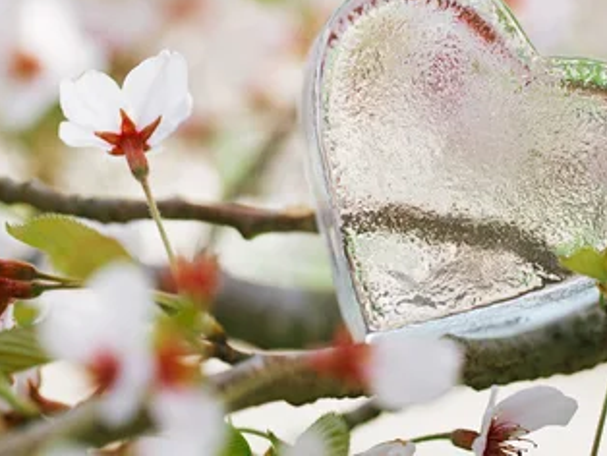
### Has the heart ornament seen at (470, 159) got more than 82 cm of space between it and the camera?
No.

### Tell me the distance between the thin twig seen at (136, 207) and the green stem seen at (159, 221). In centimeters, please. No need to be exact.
4 cm.

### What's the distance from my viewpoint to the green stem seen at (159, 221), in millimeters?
388 mm.

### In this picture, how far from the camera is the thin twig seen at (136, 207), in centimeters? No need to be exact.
42 cm.

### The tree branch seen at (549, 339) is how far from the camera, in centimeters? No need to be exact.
42 cm.

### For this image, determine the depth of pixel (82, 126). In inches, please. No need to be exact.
15 in.

